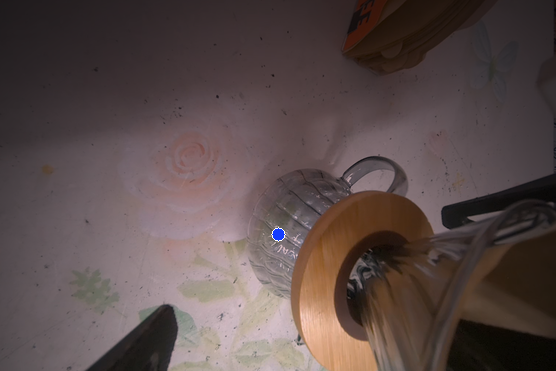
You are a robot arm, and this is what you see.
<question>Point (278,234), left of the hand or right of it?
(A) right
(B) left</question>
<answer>(B) left</answer>
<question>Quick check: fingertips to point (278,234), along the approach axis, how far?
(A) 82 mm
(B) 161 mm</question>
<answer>(A) 82 mm</answer>
